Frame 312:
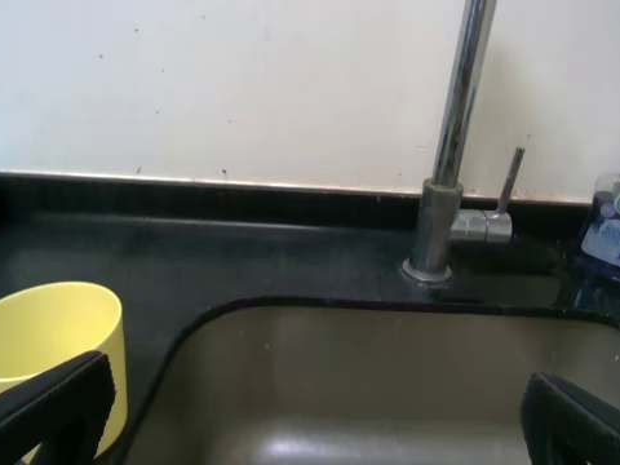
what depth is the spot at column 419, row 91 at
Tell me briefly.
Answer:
I'd estimate 16.5 inches.
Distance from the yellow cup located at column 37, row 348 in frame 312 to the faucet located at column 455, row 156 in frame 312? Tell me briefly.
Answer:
Just about 12.5 inches.
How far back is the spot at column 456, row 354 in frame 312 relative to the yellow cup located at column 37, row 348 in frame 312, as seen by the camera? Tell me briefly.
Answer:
The spot at column 456, row 354 in frame 312 is 3.4 inches farther back.
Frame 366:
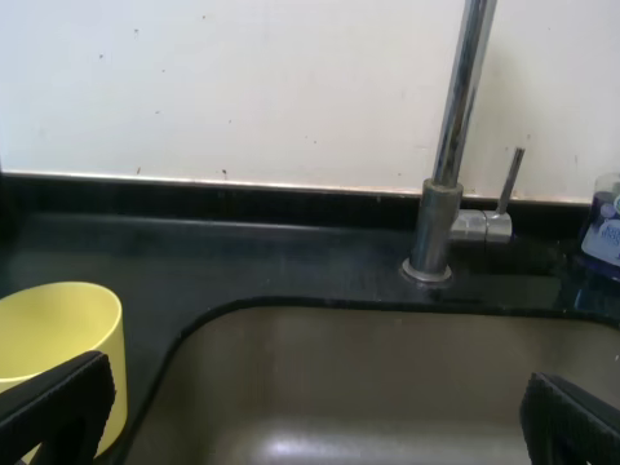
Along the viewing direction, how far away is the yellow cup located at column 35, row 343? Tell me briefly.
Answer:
Close to 9.4 inches.
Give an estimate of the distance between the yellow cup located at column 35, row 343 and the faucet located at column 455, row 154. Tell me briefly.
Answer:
It comes to 12.5 inches.
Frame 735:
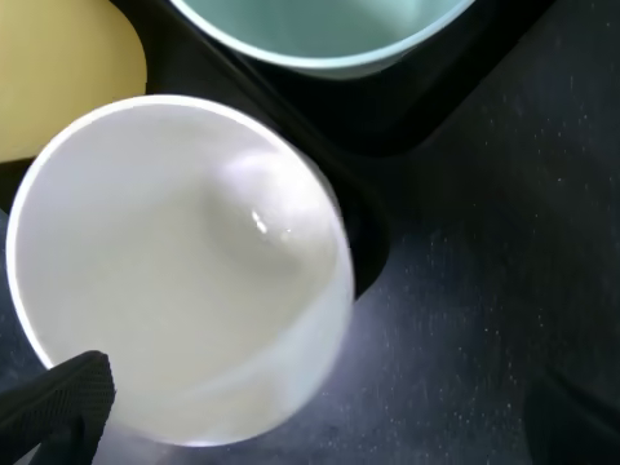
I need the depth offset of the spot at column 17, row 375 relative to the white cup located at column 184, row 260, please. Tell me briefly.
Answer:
Roughly 2.2 inches.
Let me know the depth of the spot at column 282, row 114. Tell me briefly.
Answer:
Roughly 6.4 inches.
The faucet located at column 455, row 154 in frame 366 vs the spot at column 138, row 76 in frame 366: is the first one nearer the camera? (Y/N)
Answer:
Y
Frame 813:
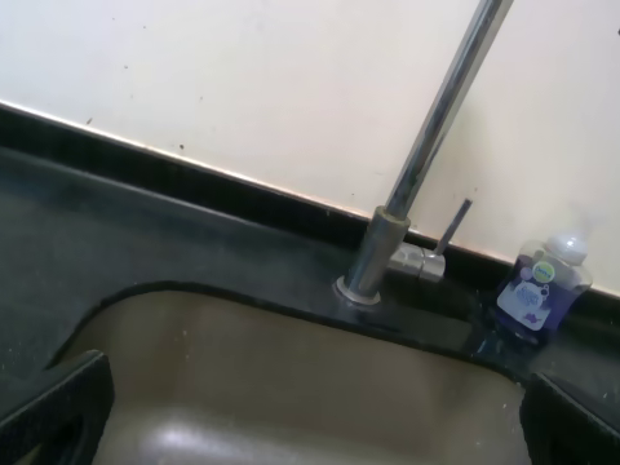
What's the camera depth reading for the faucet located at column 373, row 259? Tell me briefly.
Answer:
15.1 inches, roughly.
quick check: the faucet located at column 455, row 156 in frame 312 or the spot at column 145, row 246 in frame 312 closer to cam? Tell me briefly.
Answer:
The faucet located at column 455, row 156 in frame 312 is nearer the lens.
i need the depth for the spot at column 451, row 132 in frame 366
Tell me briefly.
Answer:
Roughly 13.1 inches from the viewpoint.
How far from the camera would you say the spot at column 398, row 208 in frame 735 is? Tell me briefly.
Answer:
Roughly 6.5 inches from the viewpoint.
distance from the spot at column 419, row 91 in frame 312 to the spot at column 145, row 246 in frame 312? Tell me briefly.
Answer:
Just about 12.3 inches.
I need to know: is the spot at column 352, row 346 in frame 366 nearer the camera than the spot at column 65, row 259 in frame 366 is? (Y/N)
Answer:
Y
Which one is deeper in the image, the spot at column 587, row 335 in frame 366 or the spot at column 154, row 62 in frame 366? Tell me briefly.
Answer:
The spot at column 154, row 62 in frame 366 is farther.
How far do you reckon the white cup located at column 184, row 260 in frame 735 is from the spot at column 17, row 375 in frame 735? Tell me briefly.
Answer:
5.0 inches or so.
